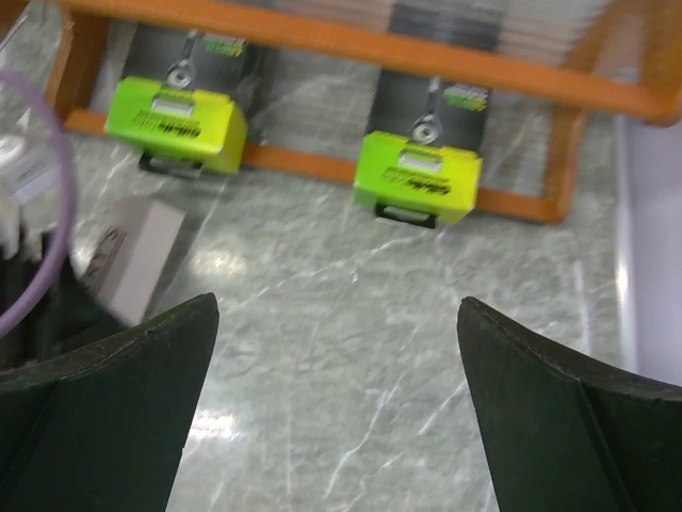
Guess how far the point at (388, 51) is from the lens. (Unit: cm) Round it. roughly 27cm
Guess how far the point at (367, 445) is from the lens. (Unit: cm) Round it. roughly 39cm
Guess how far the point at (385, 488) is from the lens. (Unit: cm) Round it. roughly 38cm
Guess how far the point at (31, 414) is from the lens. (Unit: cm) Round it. roughly 6cm
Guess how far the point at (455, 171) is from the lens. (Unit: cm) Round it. roughly 34cm
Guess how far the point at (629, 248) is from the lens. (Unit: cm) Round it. roughly 42cm
